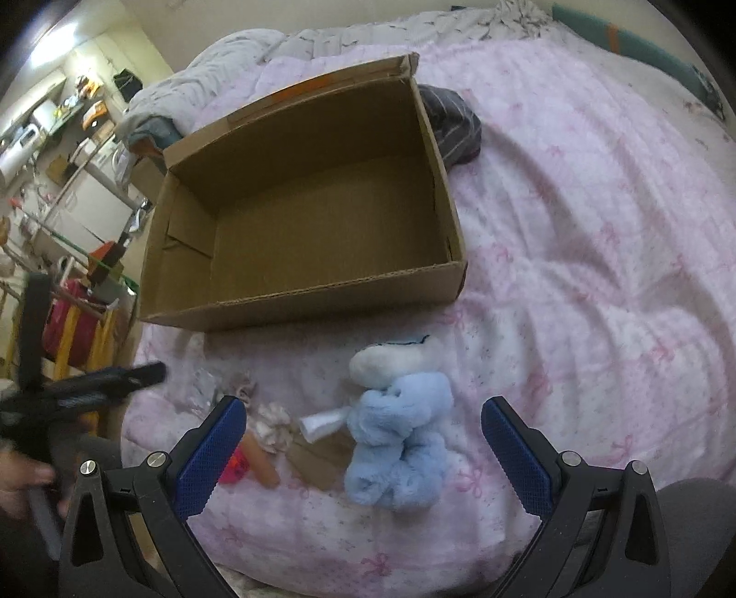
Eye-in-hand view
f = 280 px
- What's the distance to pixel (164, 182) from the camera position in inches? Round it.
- 9 inches.
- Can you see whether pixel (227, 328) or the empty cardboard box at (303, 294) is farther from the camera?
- Pixel (227, 328).
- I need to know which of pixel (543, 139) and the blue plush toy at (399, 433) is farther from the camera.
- Pixel (543, 139).
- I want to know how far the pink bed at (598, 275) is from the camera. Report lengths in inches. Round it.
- 7 inches.
